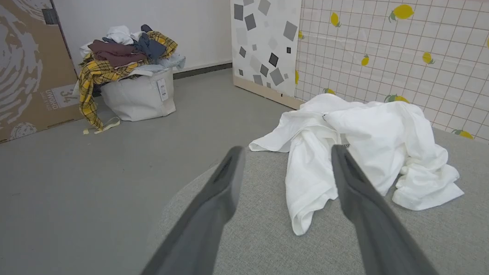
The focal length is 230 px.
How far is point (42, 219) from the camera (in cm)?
70.4
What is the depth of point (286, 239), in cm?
23.7
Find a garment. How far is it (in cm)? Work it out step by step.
Position in the image: (120, 53)
Endpoints: (115, 67), (119, 43)
Span in the image = sqrt((119 - 115)^2 + (67 - 43)^2) = 24 px
Actual span: about 10.7 cm
Depth = focal length * actual span / span in the image = 230 * 10.7 / 24 = 102.5 cm
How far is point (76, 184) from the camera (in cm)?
84.1
